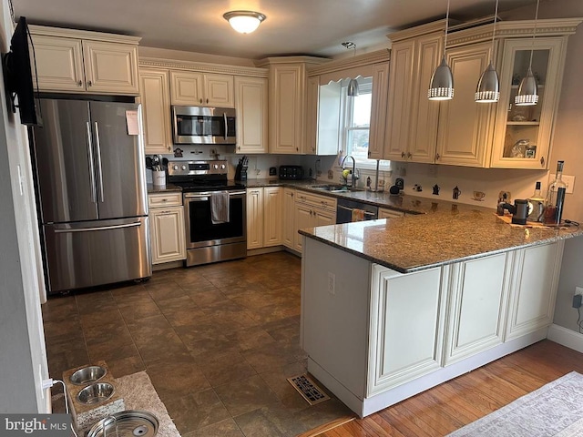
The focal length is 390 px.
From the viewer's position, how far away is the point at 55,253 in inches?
145

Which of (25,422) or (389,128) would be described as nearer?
(25,422)

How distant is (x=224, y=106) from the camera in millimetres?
4832

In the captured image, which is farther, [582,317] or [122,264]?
[122,264]

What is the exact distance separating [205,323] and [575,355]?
2768mm

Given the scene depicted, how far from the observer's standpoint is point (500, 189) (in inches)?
132

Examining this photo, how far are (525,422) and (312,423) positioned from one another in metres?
1.15

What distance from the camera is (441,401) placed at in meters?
2.30

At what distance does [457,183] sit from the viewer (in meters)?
3.68

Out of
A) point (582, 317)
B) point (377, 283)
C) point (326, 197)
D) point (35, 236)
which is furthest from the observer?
point (326, 197)

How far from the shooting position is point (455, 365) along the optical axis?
250 cm

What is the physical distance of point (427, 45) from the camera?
11.3 ft

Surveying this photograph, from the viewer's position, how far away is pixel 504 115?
9.89ft

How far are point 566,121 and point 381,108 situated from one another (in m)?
1.61

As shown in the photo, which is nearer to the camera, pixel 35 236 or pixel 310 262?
pixel 310 262

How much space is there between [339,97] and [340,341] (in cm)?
354

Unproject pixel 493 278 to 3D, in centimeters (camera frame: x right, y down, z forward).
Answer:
(127, 38, 248)

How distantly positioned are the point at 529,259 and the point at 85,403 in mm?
2745

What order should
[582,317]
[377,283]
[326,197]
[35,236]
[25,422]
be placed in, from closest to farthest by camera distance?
[25,422] < [377,283] < [582,317] < [35,236] < [326,197]

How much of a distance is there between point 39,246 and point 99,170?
2.83ft

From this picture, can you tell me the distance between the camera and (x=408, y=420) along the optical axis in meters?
2.15

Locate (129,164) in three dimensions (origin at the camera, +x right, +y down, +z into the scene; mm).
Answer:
(-1576, -528, 3846)

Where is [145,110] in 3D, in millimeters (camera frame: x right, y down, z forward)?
(-1620, -1196, 4371)
